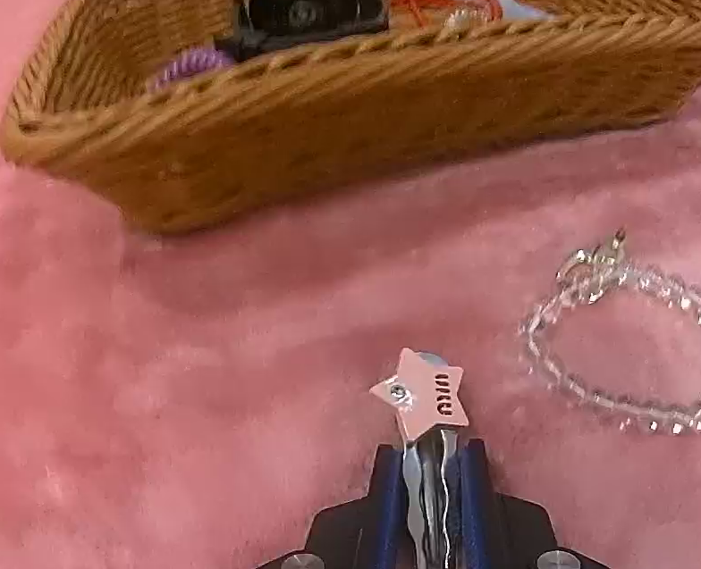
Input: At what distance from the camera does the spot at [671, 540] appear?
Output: 10.0 cm.
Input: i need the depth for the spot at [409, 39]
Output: 13.6 cm.
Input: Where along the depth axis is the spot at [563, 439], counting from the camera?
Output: 12.1 cm.
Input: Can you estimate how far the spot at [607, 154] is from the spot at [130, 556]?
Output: 20.8 cm.
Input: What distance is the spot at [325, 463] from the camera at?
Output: 12.4 cm.
